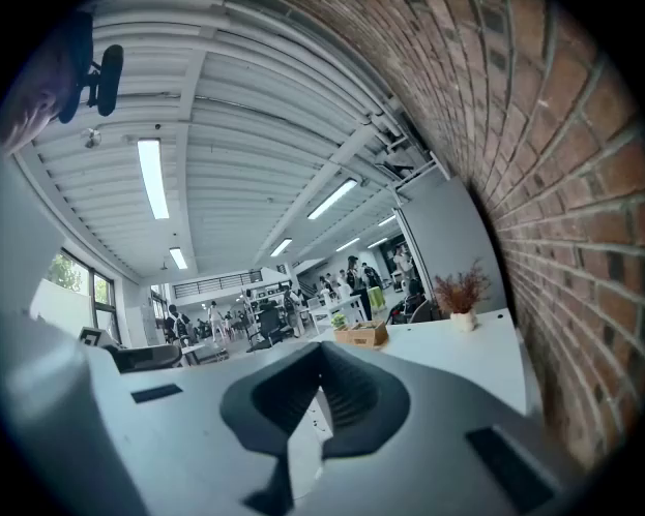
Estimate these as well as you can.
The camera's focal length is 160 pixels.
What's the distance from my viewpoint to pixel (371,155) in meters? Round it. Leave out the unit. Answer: 2.4
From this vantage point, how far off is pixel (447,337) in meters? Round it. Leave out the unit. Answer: 0.5
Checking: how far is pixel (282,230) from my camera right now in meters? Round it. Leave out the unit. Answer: 3.7
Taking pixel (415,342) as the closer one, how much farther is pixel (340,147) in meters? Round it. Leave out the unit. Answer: 1.5
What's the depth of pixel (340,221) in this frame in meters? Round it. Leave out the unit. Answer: 4.8
